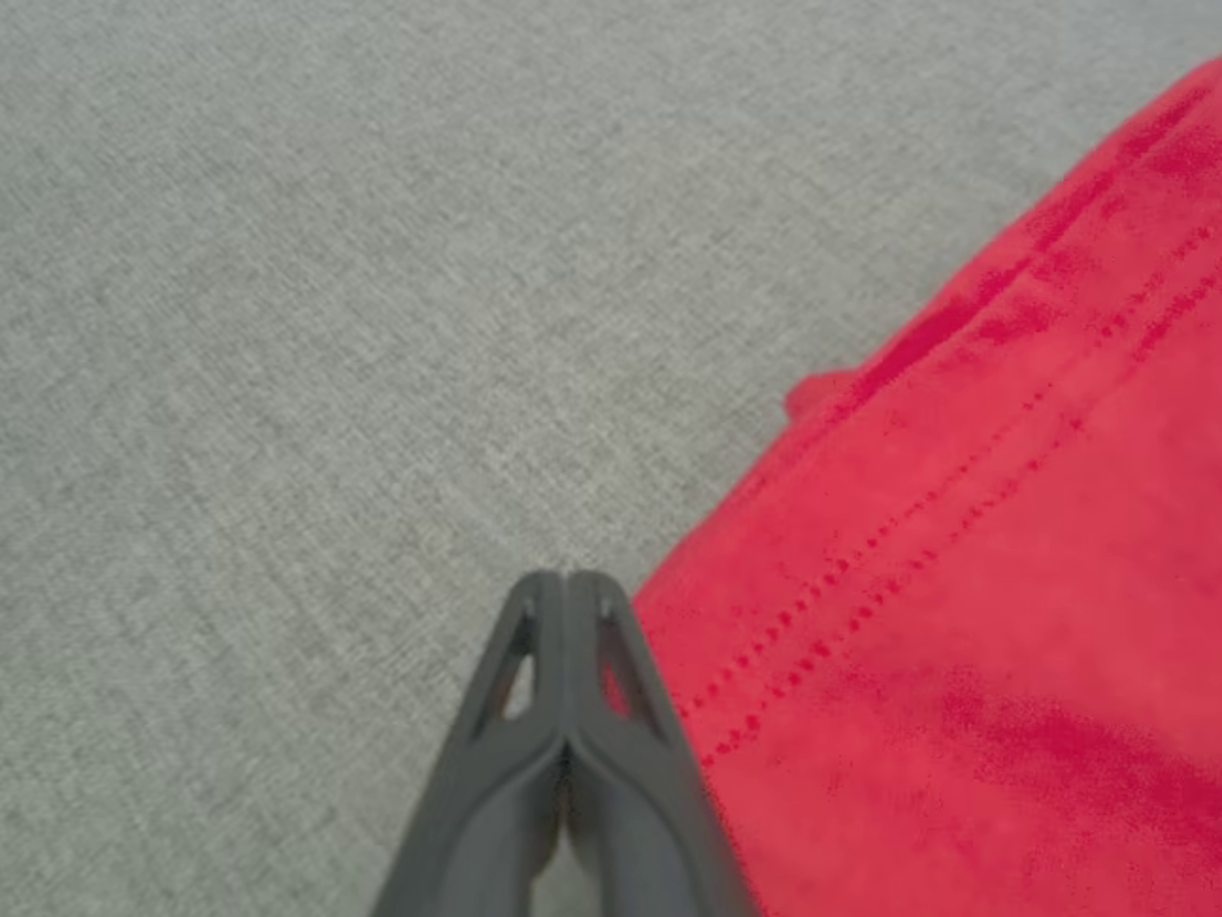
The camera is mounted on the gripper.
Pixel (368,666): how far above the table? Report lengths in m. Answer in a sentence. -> Measured up from the table, pixel (368,666) is at 0.000 meters.
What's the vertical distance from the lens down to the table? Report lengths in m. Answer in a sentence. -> The camera is 0.125 meters above the table.
